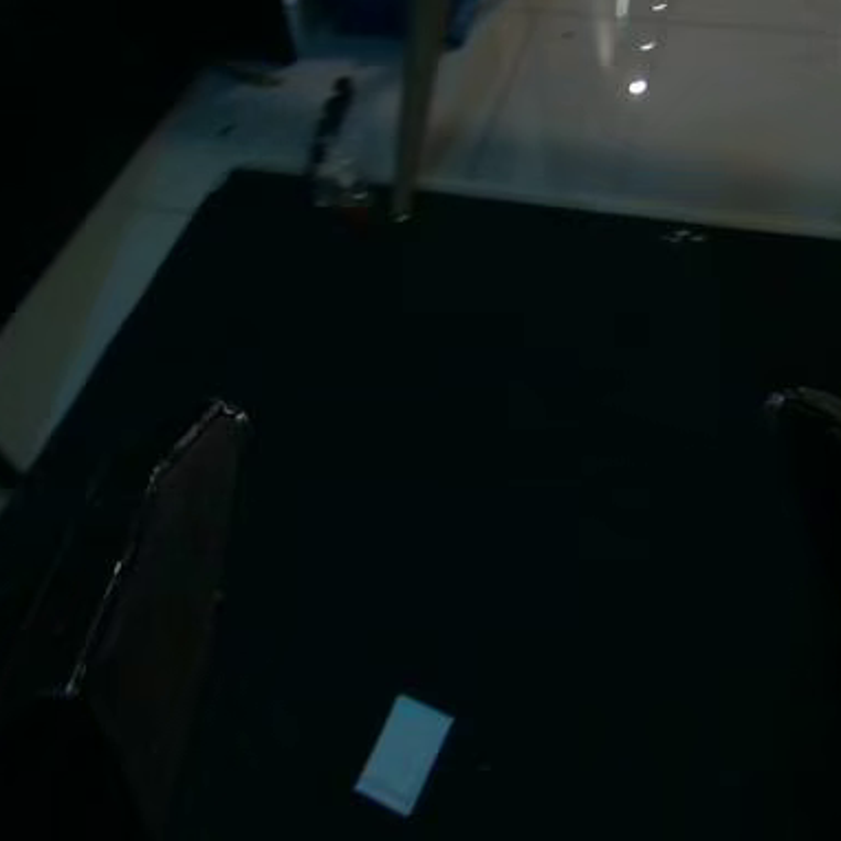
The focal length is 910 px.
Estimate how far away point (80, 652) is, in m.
0.07
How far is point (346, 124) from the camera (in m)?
1.33
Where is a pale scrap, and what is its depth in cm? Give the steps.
Pixel: (406, 756)
Edges: (376, 742), (432, 768)
Size in pixels = √((432 - 376)² + (768 - 742)²) = 62 px
Physical size ≈ 5.3 cm
Depth = focal length × physical size / size in pixels = 910 × 5.3 / 62 = 77.8 cm
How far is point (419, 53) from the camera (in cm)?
101.9
